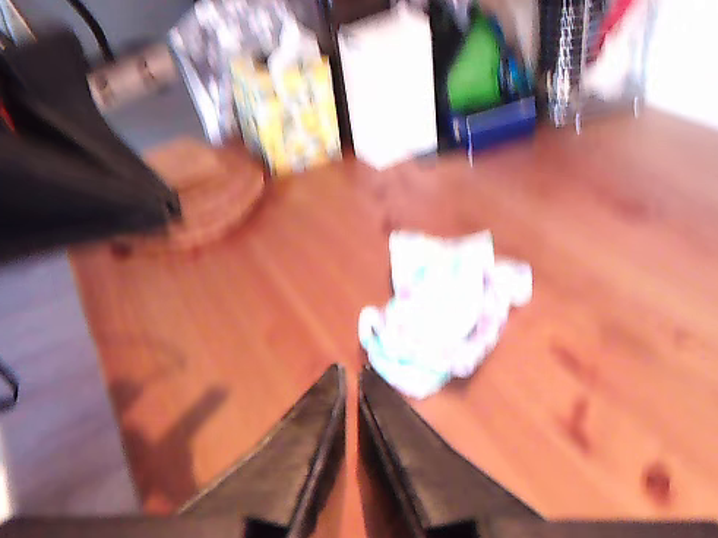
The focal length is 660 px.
How much distance separates the camera from the point at <530, 445>?
[1] 2.7 in
[2] 18.3 in
[3] 5.1 in
[4] 9.7 in
=> 2
Distance from camera to the point at <644, 490>: does it exceed 30 in?
[1] No
[2] Yes
=> 1
For the log: distance between the point at <446, 458> and the point at <342, 0>?
[1] 32.7 in
[2] 56.7 in
=> 1
